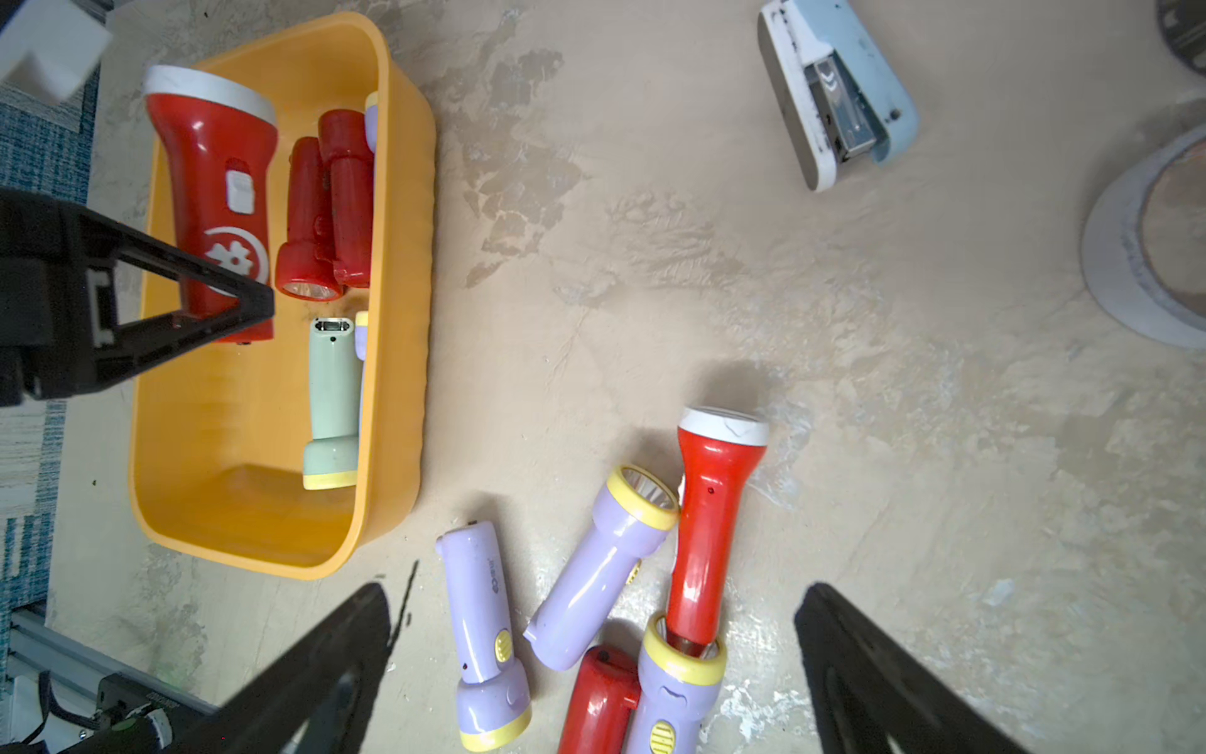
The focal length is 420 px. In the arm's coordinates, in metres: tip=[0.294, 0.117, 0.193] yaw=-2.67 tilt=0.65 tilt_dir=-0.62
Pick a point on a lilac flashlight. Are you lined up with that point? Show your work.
Lilac flashlight: pixel (634, 511)
Going straight down, the gripper lands at: (688, 501)
Gap right in the image: about -0.029 m
Gap up in the image: about -0.006 m
Image right, in the arm's axes = (cos(yaw), sin(yaw)) = (cos(-2.67), sin(-2.67)) = (-0.891, -0.454)
Image up, in the arm's axes = (-sin(yaw), cos(yaw)) = (0.454, -0.891)
Move = gap right * image right + gap up * image up = -0.029 * (-0.891, -0.454) + (-0.006) * (0.454, -0.891) = (0.023, 0.019) m
Goal = tip + move = (0.294, 0.117) + (0.023, 0.019) = (0.317, 0.136) m
Distance to move = sqrt(0.023^2 + 0.019^2) = 0.030 m
Lined up (within 0.02 m)? 0.030 >= 0.02, so no
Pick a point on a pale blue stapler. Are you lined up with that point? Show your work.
Pale blue stapler: pixel (848, 108)
Going straight down, the gripper lands at: (688, 501)
Gap right in the image: about 0.088 m
Gap up in the image: about 0.197 m
Image right, in the arm's axes = (cos(yaw), sin(yaw)) = (cos(-2.67), sin(-2.67)) = (-0.891, -0.454)
Image up, in the arm's axes = (-sin(yaw), cos(yaw)) = (0.454, -0.891)
Move = gap right * image right + gap up * image up = 0.088 * (-0.891, -0.454) + 0.197 * (0.454, -0.891) = (0.011, -0.215) m
Goal = tip + move = (0.294, 0.117) + (0.011, -0.215) = (0.305, -0.098) m
Distance to move = sqrt(0.011^2 + (-0.215)^2) = 0.215 m
Lined up (within 0.02 m)? 0.215 >= 0.02, so no
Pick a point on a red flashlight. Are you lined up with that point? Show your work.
Red flashlight: pixel (722, 438)
Going straight down, the gripper lands at: (688, 501)
Gap right in the image: about 0.019 m
Gap up in the image: about 0.034 m
Image right, in the arm's axes = (cos(yaw), sin(yaw)) = (cos(-2.67), sin(-2.67)) = (-0.891, -0.454)
Image up, in the arm's axes = (-sin(yaw), cos(yaw)) = (0.454, -0.891)
Move = gap right * image right + gap up * image up = 0.019 * (-0.891, -0.454) + 0.034 * (0.454, -0.891) = (-0.001, -0.039) m
Goal = tip + move = (0.294, 0.117) + (-0.001, -0.039) = (0.293, 0.078) m
Distance to move = sqrt((-0.001)^2 + (-0.039)^2) = 0.039 m
Lined up (within 0.02 m)? 0.039 >= 0.02, so no
